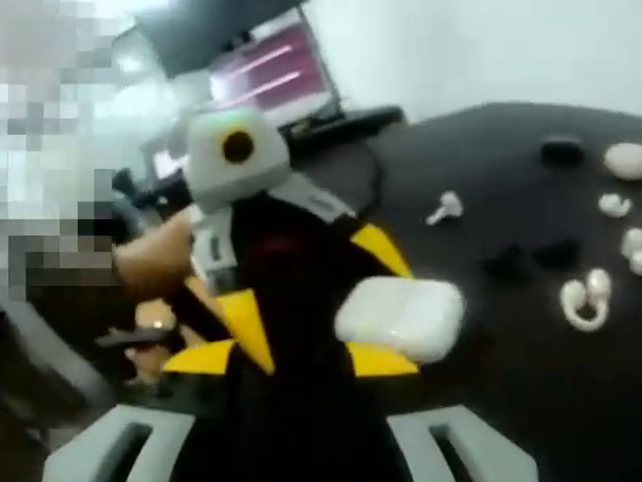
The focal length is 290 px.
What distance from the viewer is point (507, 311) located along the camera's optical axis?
116mm

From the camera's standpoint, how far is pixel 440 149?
0.39 m

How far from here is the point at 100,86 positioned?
1833mm

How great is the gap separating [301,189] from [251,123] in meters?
0.06

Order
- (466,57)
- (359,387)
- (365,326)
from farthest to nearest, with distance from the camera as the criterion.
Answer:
(466,57) → (365,326) → (359,387)

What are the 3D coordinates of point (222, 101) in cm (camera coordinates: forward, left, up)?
(76.0, 29.0, 41.8)

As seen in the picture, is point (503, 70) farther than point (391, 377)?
Yes

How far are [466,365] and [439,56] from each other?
1014 mm

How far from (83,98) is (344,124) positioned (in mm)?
2565

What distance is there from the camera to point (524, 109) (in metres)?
0.47

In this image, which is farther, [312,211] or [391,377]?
[312,211]

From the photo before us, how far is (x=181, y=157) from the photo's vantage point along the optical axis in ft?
0.59

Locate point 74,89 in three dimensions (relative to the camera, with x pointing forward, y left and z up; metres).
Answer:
(1.738, 2.378, 1.431)

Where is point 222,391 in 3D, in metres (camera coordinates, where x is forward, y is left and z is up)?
(0.073, 0.027, -0.045)

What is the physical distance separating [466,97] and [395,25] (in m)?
0.43

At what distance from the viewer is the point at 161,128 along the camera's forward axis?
2113 millimetres

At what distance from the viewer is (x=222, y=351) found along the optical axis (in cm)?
9.6

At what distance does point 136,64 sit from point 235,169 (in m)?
2.74

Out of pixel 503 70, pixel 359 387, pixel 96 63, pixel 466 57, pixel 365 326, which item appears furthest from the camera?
pixel 96 63

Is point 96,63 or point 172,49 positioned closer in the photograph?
point 172,49

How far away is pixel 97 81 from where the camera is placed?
1.80 m

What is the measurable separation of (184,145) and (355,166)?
1.048 ft

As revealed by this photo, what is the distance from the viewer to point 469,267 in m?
0.16
